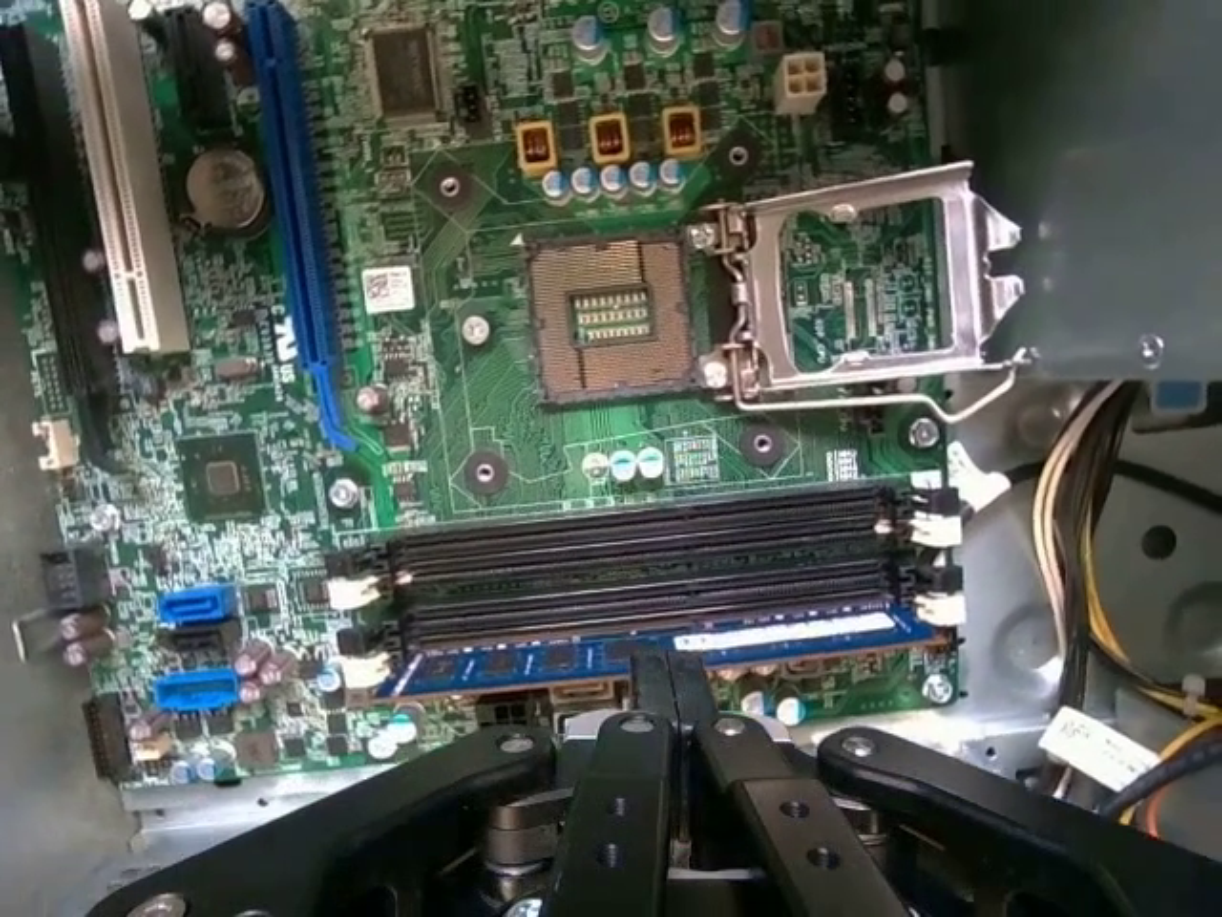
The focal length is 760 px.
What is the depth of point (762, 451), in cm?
20.3
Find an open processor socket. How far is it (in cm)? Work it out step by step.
Position in the image: (602, 318)
Edge pixels: (601, 238), (619, 396)
Size in pixels = sqrt((619 - 601)^2 + (396 - 238)^2) = 159 px
True size ≈ 4.1 cm
Distance from the camera = focal length * true size / size in pixels = 760 * 4.1 / 159 = 19.6 cm
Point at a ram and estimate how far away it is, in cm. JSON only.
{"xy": [516, 669], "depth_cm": 19.1}
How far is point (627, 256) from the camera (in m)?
0.196
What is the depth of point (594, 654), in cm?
19.3
